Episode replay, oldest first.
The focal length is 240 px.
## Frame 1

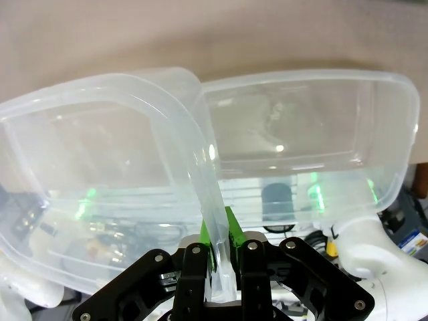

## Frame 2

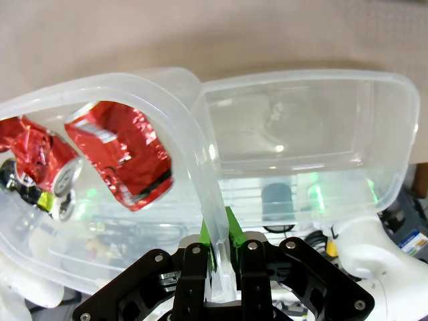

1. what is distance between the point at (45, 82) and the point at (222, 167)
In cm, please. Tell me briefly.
approx 36.8 centimeters
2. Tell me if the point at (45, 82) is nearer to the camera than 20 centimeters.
No
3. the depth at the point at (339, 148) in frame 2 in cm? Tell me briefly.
Somewhere near 36.5 centimeters.
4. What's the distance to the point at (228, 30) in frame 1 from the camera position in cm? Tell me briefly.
That's 28.7 centimeters.
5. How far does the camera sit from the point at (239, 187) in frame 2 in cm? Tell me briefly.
Its depth is about 43.7 centimeters.
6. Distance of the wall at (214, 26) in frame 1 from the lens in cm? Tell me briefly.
The wall at (214, 26) in frame 1 sits about 28.6 centimeters away.
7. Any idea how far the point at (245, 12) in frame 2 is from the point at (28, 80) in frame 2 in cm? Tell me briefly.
I get 41.4 centimeters.
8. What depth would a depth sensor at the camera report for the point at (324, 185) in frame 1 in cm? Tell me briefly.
Maybe 40.8 centimeters.
